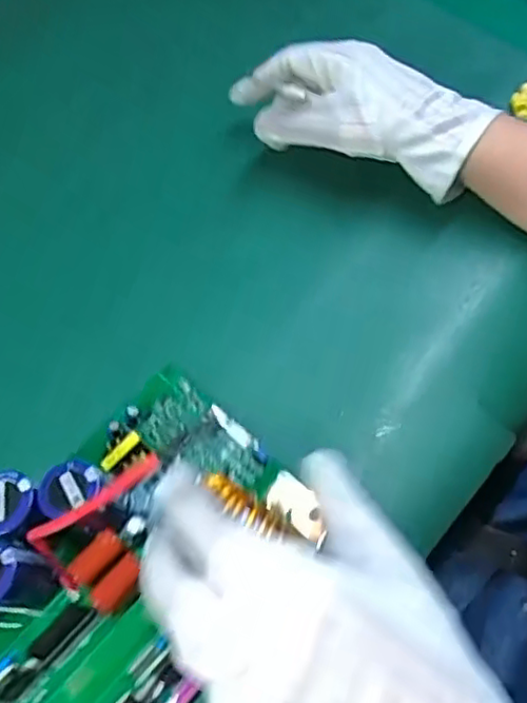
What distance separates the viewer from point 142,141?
478 mm

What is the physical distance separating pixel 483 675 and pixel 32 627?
221 millimetres

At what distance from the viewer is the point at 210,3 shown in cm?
50.9

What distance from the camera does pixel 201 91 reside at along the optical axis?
0.486 m

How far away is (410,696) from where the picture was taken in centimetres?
24.3

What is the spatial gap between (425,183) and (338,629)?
0.857 ft

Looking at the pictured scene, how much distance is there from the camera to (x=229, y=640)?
10.29 inches

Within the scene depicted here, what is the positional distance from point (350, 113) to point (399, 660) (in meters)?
0.282

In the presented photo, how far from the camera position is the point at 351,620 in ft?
0.815

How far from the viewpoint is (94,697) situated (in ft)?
1.117

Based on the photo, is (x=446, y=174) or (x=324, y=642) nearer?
(x=324, y=642)

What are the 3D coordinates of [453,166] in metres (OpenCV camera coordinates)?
(0.112, -0.109, 0.373)

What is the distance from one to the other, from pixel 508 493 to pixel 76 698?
0.321 meters

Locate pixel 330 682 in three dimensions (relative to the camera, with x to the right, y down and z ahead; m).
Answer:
(0.025, 0.118, 0.246)

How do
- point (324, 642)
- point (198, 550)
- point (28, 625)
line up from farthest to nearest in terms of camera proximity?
point (28, 625), point (198, 550), point (324, 642)

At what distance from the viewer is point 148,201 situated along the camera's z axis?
491 millimetres

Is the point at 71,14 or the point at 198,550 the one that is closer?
the point at 198,550

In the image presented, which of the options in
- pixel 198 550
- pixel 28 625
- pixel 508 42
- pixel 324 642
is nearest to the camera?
pixel 324 642

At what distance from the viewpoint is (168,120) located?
479 mm

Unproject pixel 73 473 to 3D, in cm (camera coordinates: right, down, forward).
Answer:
(-9.0, 5.7, 33.1)

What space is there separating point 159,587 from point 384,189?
0.274 meters

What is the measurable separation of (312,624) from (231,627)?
3.3cm

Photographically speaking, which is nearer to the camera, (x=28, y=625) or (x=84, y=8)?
(x=28, y=625)
